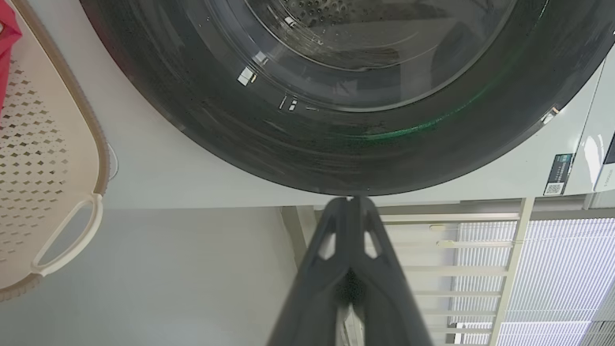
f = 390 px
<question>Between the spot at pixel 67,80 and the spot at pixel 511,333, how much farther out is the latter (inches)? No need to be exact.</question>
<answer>Approximately 58 inches</answer>
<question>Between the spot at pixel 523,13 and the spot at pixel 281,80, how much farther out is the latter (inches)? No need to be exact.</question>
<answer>Approximately 5 inches</answer>
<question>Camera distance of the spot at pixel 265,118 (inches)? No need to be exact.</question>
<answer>Approximately 16 inches</answer>
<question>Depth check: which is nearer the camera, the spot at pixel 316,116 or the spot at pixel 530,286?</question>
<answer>The spot at pixel 316,116</answer>
